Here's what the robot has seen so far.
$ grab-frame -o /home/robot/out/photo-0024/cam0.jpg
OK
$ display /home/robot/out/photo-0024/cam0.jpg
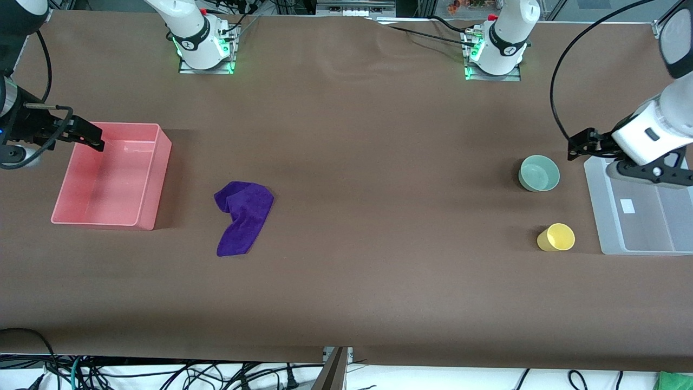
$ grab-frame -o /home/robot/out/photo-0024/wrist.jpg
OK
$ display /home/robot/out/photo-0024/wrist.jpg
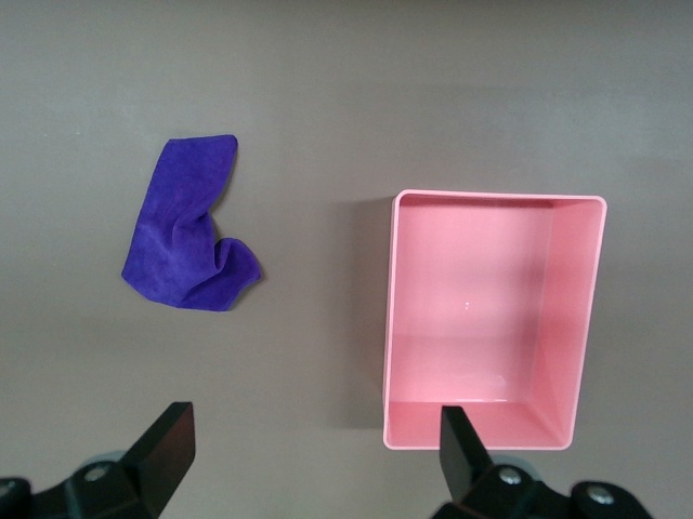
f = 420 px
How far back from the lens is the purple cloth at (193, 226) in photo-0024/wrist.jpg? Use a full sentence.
The distance between the lens and the purple cloth at (193, 226) in photo-0024/wrist.jpg is 55.0 centimeters.
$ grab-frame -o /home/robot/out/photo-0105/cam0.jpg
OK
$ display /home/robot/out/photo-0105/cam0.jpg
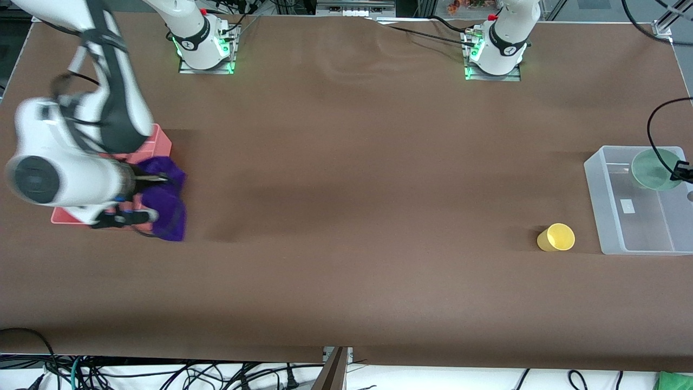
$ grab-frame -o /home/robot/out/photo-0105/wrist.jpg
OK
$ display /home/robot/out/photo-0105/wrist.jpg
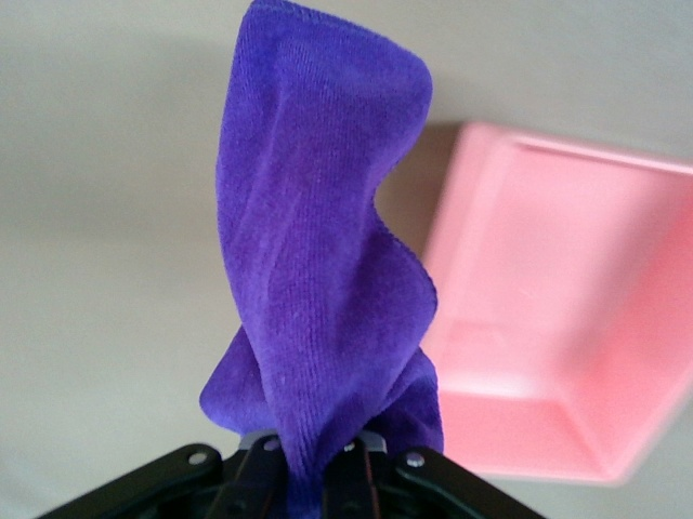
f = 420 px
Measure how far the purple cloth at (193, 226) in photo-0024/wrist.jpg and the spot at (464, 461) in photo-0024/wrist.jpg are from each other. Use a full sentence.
As the crow flies, the purple cloth at (193, 226) in photo-0024/wrist.jpg to the spot at (464, 461) in photo-0024/wrist.jpg is 50.5 centimeters.
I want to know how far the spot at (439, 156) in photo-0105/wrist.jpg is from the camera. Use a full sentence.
The spot at (439, 156) in photo-0105/wrist.jpg is at a depth of 35.5 centimeters.
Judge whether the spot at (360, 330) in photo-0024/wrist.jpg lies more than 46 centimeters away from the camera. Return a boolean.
True
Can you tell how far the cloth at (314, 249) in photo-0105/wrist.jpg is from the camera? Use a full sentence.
The depth of the cloth at (314, 249) in photo-0105/wrist.jpg is 11.2 centimeters.
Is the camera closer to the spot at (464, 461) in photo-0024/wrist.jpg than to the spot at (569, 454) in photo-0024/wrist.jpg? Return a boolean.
True
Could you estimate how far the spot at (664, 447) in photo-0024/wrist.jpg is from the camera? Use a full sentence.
The spot at (664, 447) in photo-0024/wrist.jpg appears at a camera distance of 64.6 centimeters.
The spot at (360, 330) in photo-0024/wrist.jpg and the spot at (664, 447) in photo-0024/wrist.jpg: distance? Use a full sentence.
In the real scene, the spot at (360, 330) in photo-0024/wrist.jpg and the spot at (664, 447) in photo-0024/wrist.jpg are separated by 51.6 centimeters, point to point.
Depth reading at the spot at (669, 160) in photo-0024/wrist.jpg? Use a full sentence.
As far as I can tell, the spot at (669, 160) in photo-0024/wrist.jpg is 56.1 centimeters from the camera.
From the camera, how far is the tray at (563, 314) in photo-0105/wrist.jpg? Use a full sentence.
The z-distance from the camera to the tray at (563, 314) in photo-0105/wrist.jpg is 44.0 centimeters.
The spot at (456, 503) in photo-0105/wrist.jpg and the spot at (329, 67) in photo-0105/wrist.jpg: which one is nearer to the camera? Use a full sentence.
Of the spot at (456, 503) in photo-0105/wrist.jpg and the spot at (329, 67) in photo-0105/wrist.jpg, the lower depth value goes to the spot at (456, 503) in photo-0105/wrist.jpg.
